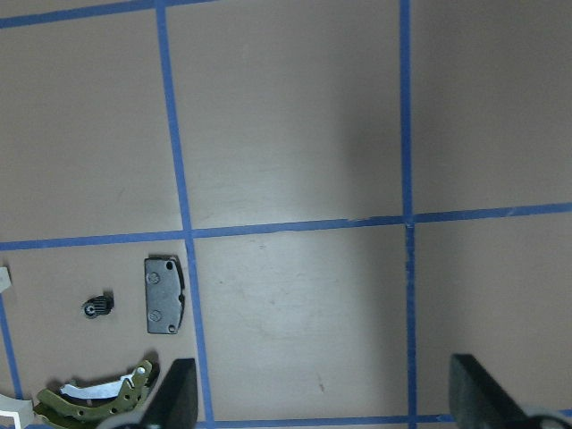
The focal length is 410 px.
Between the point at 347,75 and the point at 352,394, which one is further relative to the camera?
the point at 352,394

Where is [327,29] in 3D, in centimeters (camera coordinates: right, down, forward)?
(3.8, -18.3, 40.7)

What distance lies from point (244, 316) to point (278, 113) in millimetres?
229

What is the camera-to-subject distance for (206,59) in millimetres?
421

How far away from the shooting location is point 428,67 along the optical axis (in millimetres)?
407

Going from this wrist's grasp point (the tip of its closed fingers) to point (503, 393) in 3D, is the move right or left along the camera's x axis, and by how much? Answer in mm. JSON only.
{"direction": "right", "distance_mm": 49}

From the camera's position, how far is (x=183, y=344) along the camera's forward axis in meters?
0.485

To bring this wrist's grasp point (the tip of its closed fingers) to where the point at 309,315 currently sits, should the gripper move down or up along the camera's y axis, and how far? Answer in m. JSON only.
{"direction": "down", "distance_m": 0.055}

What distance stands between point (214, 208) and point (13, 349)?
0.311 m

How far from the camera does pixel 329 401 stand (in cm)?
48.4

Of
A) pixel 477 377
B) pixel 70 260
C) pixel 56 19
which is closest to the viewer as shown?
pixel 477 377

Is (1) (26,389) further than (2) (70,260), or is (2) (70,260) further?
(1) (26,389)

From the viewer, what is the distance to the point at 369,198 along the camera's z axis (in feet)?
1.431

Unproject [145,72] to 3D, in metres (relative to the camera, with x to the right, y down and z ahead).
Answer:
(-0.148, -0.148, 0.428)

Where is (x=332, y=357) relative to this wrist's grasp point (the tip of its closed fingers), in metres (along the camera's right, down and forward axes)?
(0.037, 0.104, 0.313)

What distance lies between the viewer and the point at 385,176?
1.412 feet

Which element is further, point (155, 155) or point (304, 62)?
point (155, 155)

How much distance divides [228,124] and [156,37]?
11.2cm

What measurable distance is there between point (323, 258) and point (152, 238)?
0.191 m

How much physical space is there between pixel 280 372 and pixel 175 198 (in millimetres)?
232

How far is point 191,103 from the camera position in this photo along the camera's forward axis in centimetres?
43.1

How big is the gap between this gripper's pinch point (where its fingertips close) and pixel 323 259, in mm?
294

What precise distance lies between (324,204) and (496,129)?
18.6 centimetres

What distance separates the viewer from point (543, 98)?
0.404m

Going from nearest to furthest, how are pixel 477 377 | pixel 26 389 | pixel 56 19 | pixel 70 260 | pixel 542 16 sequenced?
pixel 477 377 < pixel 542 16 < pixel 56 19 < pixel 70 260 < pixel 26 389

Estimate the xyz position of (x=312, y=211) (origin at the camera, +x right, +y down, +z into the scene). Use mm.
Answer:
(26, -5, 443)

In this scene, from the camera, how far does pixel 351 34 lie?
0.406 m
